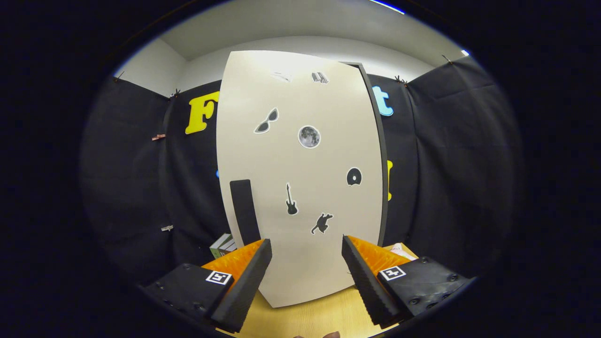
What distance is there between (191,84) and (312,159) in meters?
1.29

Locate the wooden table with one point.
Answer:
(324, 314)

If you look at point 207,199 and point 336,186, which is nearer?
point 336,186

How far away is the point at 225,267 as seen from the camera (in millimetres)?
81

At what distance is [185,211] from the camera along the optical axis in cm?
74.8

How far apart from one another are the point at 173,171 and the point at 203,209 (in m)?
0.35

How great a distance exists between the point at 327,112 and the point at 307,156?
0.386 ft

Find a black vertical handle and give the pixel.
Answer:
(245, 210)

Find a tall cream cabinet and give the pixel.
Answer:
(300, 178)

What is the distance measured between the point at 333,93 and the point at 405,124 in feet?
3.00

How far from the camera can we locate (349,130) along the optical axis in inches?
12.14

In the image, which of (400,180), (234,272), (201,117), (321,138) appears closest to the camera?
(234,272)

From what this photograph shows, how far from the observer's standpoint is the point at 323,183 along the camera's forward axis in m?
0.30

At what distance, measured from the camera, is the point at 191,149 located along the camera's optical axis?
2.469 ft

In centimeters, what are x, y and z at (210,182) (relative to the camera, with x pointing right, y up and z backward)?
(-54.2, -5.1, -77.4)

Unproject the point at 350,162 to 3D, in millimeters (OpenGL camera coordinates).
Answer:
(98, 30, -313)

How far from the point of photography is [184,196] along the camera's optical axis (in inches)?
29.30

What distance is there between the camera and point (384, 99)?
2.843 feet

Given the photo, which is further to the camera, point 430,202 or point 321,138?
point 430,202

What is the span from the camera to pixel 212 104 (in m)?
0.74

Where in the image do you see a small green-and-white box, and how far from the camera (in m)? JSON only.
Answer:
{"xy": [225, 247], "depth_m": 0.480}
